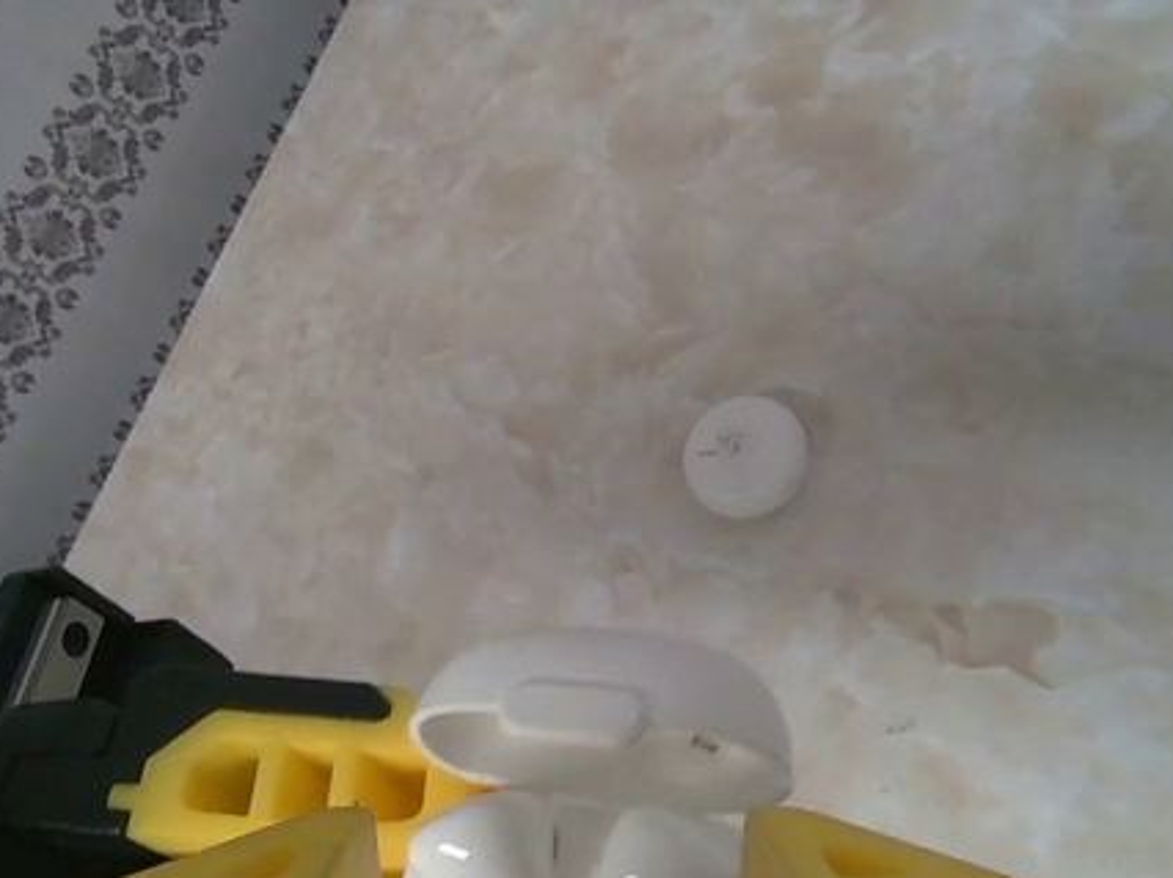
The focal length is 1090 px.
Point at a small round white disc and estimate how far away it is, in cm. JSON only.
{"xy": [747, 452], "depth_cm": 41.6}
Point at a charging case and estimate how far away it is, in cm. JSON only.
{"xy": [604, 722], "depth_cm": 11.8}
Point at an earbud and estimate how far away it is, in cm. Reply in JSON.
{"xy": [667, 868], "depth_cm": 12.0}
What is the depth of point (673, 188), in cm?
51.4
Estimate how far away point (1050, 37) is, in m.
0.440
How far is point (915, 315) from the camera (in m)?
0.424
